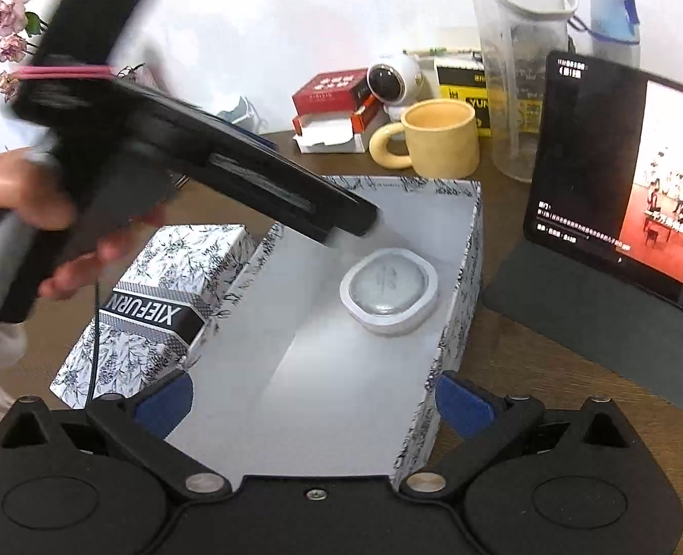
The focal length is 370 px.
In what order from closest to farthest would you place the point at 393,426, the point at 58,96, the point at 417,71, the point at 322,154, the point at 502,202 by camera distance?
the point at 58,96 < the point at 393,426 < the point at 502,202 < the point at 417,71 < the point at 322,154

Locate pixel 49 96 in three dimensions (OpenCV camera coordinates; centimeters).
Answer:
(-8.6, -5.5, 7.8)

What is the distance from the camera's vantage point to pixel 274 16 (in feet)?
1.668

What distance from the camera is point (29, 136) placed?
1042 millimetres

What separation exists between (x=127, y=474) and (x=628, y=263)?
1.214ft

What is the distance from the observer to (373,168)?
1.634 feet

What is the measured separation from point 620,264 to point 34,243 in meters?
0.412

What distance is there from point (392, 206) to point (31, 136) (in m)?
1.534

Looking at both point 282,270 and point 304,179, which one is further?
point 282,270

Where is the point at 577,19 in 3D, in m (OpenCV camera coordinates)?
(0.287, -0.302, 0.301)

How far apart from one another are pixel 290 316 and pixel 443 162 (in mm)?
254

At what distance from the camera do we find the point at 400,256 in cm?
33.0

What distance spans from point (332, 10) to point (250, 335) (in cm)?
49.8

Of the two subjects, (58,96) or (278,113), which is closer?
(58,96)

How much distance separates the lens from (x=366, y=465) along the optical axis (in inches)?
9.62

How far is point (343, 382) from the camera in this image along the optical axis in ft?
0.962

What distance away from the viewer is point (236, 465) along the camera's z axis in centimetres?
26.4

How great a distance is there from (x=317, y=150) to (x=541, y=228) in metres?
0.361

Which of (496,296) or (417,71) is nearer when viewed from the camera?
(496,296)

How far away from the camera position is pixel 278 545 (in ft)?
0.137

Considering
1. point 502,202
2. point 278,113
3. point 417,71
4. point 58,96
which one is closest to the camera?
point 58,96

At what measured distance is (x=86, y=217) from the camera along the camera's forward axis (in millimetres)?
133

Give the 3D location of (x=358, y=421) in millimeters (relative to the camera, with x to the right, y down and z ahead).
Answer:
(14, 107, 269)
